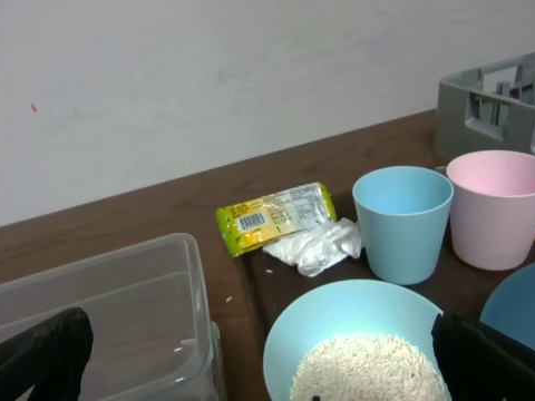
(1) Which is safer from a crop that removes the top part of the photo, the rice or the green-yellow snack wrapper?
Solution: the rice
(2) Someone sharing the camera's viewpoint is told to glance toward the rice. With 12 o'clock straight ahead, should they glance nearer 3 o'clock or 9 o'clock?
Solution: 3 o'clock
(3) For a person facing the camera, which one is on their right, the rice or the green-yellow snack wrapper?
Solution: the green-yellow snack wrapper
